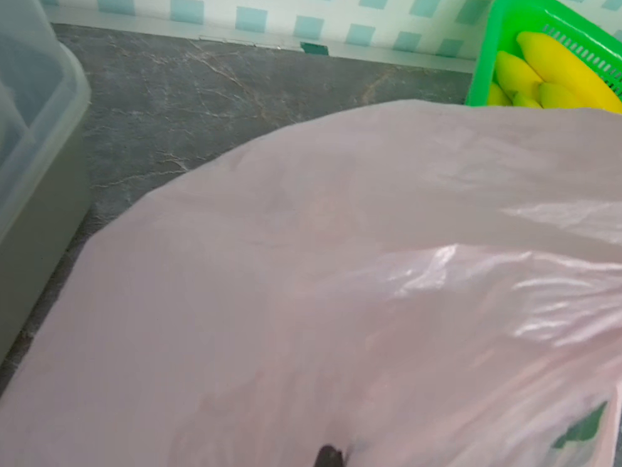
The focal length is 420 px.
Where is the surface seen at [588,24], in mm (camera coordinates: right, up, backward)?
(283, 199, -418)

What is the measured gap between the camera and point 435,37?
50.3 cm

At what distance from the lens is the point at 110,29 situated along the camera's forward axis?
377 millimetres

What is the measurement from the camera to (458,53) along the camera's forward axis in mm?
530

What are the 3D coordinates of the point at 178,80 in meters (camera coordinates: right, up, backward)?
(-0.111, 0.121, -0.374)

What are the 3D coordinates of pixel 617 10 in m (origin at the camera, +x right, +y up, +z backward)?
(0.385, 0.261, -0.512)

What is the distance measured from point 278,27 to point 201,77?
12.0 centimetres

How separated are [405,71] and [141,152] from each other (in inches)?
11.27

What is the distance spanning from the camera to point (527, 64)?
416 millimetres

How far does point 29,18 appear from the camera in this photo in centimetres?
17.6

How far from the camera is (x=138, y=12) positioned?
41.8cm

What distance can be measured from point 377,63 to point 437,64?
0.106 m

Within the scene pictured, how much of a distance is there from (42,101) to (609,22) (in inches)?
25.08

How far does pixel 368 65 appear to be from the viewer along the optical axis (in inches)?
17.76

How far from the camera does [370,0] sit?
17.52 inches

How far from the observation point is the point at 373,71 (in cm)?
45.0

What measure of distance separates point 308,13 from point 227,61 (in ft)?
0.363

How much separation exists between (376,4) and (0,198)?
393 mm
